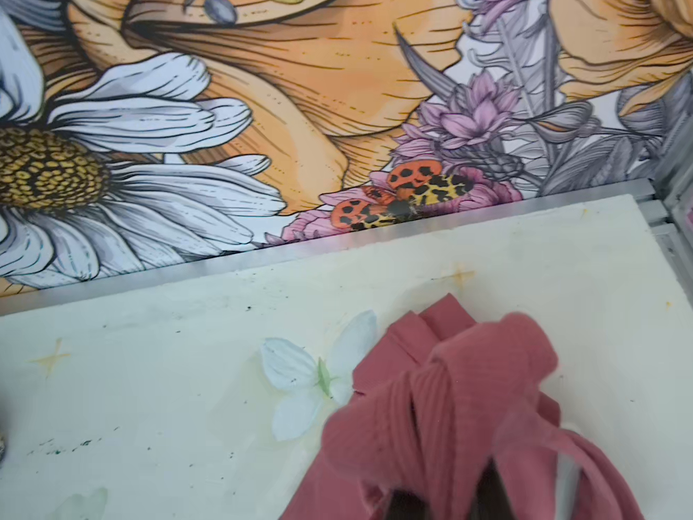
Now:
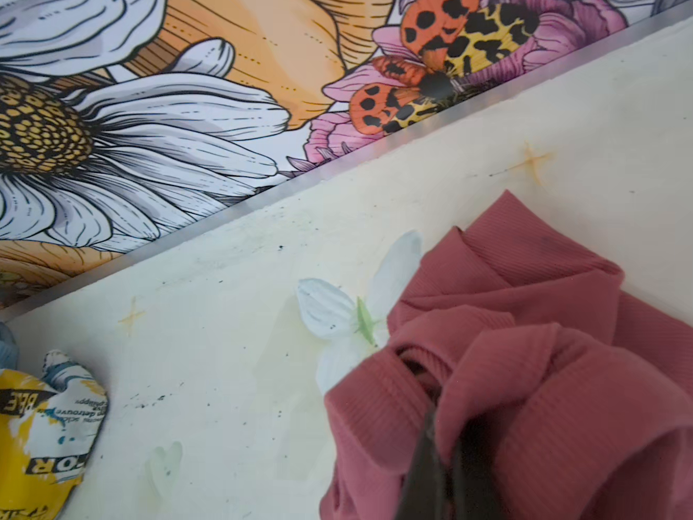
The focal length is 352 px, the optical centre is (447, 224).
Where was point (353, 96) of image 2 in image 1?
[339, 203]
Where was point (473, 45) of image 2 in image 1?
[431, 191]
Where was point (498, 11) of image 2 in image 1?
[450, 177]
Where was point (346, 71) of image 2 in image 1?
[342, 188]
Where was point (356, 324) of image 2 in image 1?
[316, 379]
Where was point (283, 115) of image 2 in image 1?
[281, 205]
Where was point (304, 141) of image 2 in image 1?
[286, 224]
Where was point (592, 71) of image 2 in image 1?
[501, 224]
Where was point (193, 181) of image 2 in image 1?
[169, 236]
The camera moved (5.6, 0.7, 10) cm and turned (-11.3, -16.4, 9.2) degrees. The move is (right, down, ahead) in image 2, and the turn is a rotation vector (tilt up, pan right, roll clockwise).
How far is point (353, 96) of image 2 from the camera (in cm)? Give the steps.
In image 1: (339, 203)
Lens distortion: small, but non-square pixels can throw off triangulation
Depth by eye ≈ 25.9 cm
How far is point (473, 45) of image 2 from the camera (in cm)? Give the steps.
In image 1: (431, 191)
Lens distortion: small, but non-square pixels can throw off triangulation
Depth by eye ≈ 24.2 cm
